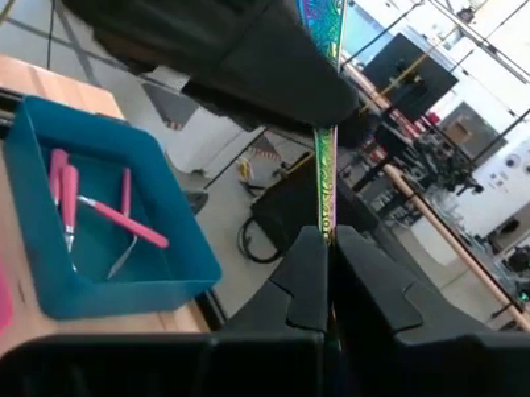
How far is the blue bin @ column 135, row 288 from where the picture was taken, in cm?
About 39.9 cm
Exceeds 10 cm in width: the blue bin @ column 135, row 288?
Yes
